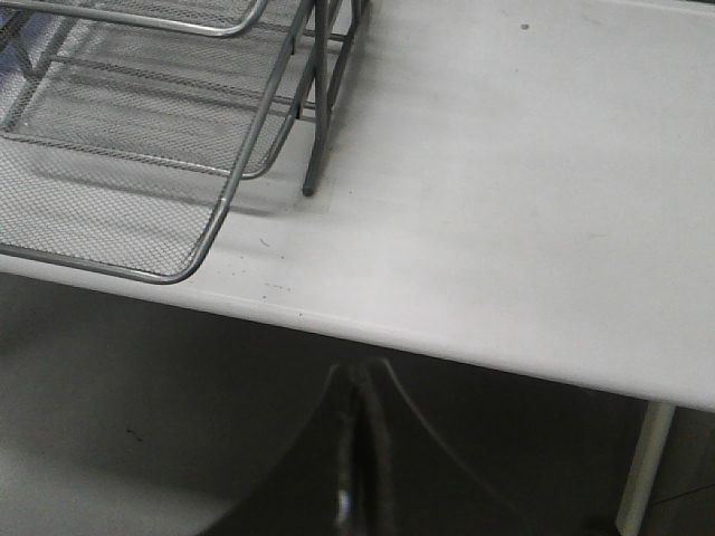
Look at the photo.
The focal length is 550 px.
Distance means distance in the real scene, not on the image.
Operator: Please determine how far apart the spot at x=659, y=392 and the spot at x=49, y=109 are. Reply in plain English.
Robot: The distance is about 0.571 m.
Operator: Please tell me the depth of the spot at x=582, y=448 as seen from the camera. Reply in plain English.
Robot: Estimated at 1.016 m.
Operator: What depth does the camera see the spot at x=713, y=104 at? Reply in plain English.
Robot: About 0.543 m from the camera.
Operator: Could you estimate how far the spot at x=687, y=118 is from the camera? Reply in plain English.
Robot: I'd say 0.531 m.
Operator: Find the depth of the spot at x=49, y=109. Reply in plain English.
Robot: I'd say 0.525 m.
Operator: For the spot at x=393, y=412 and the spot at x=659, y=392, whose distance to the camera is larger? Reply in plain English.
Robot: The spot at x=659, y=392 is farther.
